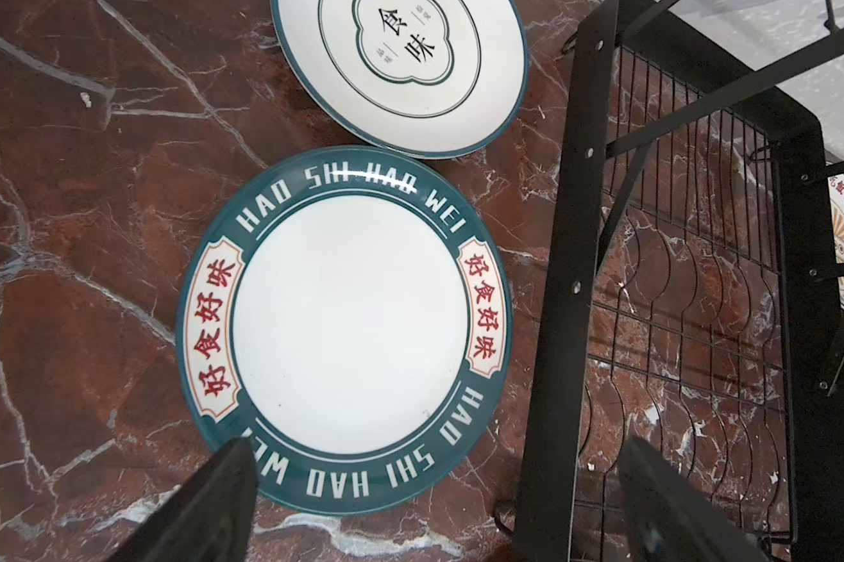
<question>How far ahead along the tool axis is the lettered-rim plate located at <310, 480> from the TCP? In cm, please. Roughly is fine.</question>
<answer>8 cm from the fingertips.</answer>
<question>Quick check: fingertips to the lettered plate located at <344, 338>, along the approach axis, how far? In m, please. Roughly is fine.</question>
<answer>0.14 m along the approach axis.</answer>
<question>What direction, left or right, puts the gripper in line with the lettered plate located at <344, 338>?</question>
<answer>The answer is left.</answer>
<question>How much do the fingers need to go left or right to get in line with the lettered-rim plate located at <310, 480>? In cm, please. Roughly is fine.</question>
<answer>Approximately 7 cm to the left.</answer>
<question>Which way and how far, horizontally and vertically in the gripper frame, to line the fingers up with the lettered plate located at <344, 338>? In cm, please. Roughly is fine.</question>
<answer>It's 6 cm to the left and 9 cm down.</answer>
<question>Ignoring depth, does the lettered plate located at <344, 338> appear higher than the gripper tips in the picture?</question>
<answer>Yes.</answer>
